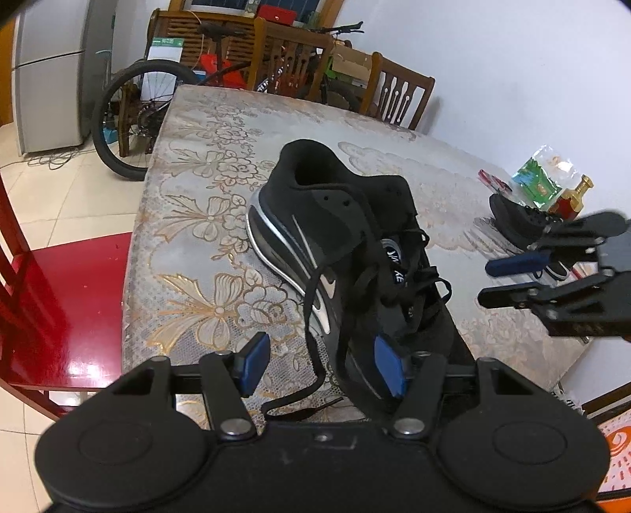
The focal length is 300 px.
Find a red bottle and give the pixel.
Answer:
(572, 201)

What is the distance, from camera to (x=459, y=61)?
121.9 cm

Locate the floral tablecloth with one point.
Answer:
(197, 177)

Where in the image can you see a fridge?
(47, 75)

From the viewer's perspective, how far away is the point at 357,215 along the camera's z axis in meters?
0.187

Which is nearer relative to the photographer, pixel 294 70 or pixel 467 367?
pixel 467 367

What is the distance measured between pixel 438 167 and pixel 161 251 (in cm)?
68.0

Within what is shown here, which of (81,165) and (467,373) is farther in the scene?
(81,165)

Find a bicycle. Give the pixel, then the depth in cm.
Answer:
(130,118), 127.6 cm

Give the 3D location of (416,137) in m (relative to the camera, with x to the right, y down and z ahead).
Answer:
(0.285, -0.407, 0.806)

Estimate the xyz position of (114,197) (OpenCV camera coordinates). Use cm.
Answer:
(-107.0, -37.6, 119.3)

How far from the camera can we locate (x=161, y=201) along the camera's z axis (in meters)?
0.284

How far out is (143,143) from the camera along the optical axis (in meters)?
1.461

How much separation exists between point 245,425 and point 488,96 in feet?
5.449

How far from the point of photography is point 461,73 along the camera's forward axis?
1234 millimetres

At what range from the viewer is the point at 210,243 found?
0.271 meters

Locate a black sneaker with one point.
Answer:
(335, 221)

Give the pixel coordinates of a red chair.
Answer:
(58, 307)

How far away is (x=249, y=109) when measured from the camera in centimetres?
52.9

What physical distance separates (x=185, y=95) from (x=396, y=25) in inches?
75.89

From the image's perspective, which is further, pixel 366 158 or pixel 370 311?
pixel 366 158

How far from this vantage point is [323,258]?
20.9cm

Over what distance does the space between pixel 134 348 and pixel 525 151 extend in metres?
1.497
